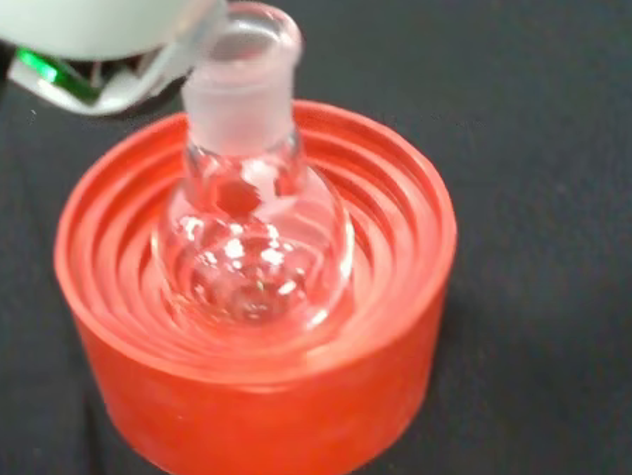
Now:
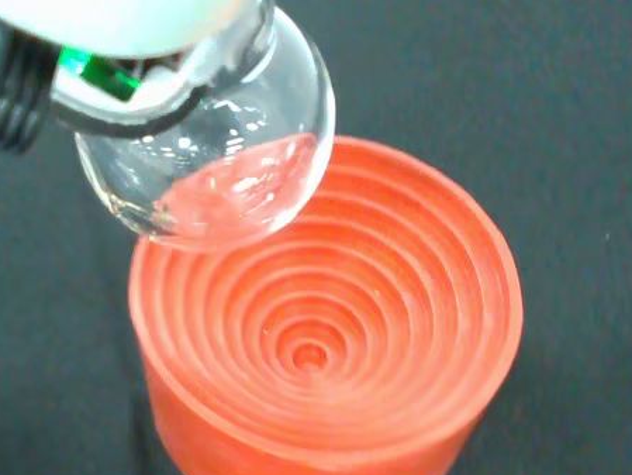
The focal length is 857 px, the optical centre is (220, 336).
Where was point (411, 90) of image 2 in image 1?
[352, 87]
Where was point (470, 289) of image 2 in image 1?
[399, 213]
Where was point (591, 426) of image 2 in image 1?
[562, 362]
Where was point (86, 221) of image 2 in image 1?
[35, 233]
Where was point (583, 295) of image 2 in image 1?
[541, 242]
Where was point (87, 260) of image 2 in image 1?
[36, 266]
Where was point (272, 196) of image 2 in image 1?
moved
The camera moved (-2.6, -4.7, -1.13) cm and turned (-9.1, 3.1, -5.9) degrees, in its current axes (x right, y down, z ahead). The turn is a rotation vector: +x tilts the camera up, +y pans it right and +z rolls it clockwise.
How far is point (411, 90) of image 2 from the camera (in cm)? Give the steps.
In image 1: (352, 87)
Lens distortion: small
Without the rotation = (352, 87) rotated by (9.1, -3.1, 5.9) degrees = (345, -52)
Shift in y = -52 - 90 = -142 px
Pixels from centre = -52 - 336 = -388 px
Depth = (focal length × move down - pixels from centre × move ahead) / shift = (857 × (-4.7) - (-388) × (-1.13)) / (-142) = (-4027.9 - 438.44) / (-142) = -4466.34 / (-142) = 31.5 cm
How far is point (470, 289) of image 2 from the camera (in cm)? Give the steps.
In image 1: (399, 213)
Lens distortion: small
Without the rotation = (399, 213) rotated by (9.1, -3.1, 5.9) degrees = (375, 89)
Shift in y = 89 - 289 = -200 px
Pixels from centre = 89 - 336 = -247 px
Depth = (focal length × move down - pixels from centre × move ahead) / shift = (857 × (-4.7) - (-247) × (-1.13)) / (-200) = (-4027.9 - 279.11) / (-200) = -4307.01 / (-200) = 21.5 cm
